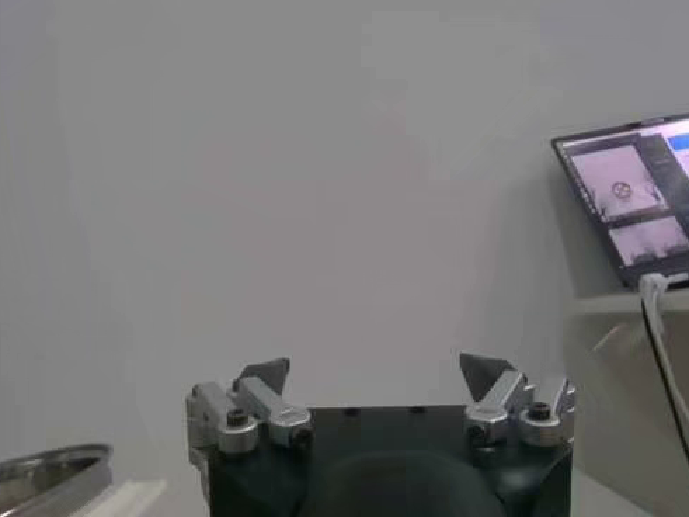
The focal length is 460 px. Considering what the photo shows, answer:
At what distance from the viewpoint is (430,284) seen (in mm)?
683

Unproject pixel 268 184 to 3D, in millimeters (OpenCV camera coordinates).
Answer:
(-110, -106, 679)

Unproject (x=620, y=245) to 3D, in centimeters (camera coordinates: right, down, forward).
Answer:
(38.8, -1.9, 63.0)

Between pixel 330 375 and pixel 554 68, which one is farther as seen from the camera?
pixel 554 68

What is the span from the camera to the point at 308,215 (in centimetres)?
67.9

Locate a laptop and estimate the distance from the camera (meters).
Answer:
[686,183], 0.667 meters

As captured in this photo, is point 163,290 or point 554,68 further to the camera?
point 554,68

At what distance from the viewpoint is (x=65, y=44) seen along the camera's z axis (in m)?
0.677

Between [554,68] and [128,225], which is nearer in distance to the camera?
[128,225]

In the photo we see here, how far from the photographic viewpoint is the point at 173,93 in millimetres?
682

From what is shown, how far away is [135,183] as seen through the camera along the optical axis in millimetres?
662

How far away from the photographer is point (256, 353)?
647mm

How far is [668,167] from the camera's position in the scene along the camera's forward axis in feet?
2.231

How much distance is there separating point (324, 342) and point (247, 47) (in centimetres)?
45.2

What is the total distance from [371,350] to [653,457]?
1.350 ft

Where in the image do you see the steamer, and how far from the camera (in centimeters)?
(4,479), 44.8 centimeters

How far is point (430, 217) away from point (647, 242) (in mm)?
307

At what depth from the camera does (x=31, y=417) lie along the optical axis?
2.036 ft

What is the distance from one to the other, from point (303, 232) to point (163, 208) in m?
0.199
